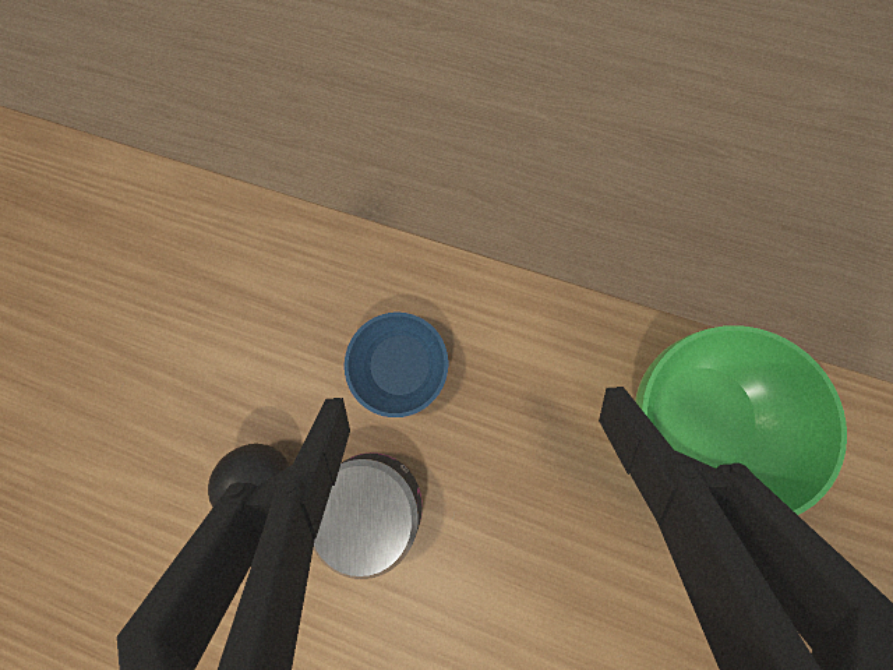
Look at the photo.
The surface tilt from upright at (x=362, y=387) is 40 degrees.
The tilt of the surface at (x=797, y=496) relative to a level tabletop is 83 degrees.
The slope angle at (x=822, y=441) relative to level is 79 degrees.
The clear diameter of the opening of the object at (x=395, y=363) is 0.078 m.
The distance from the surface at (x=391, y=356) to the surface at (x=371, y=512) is 0.121 m.
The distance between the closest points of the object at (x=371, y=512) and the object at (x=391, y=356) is 0.032 m.
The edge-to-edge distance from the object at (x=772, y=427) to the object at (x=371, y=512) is 0.170 m.
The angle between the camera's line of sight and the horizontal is 82 degrees.
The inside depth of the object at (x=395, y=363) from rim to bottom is 0.017 m.
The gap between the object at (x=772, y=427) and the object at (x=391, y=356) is 0.142 m.
